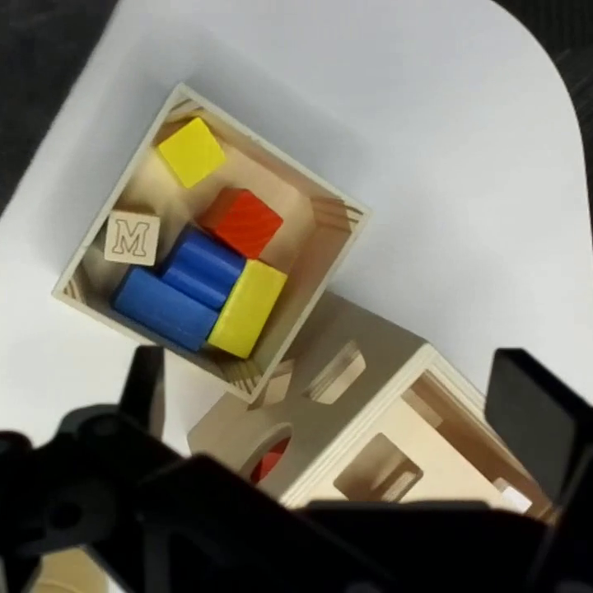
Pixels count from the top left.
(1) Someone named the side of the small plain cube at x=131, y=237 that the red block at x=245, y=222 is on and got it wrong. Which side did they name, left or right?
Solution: left
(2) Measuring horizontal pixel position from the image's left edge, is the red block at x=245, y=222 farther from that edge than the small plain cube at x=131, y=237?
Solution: yes
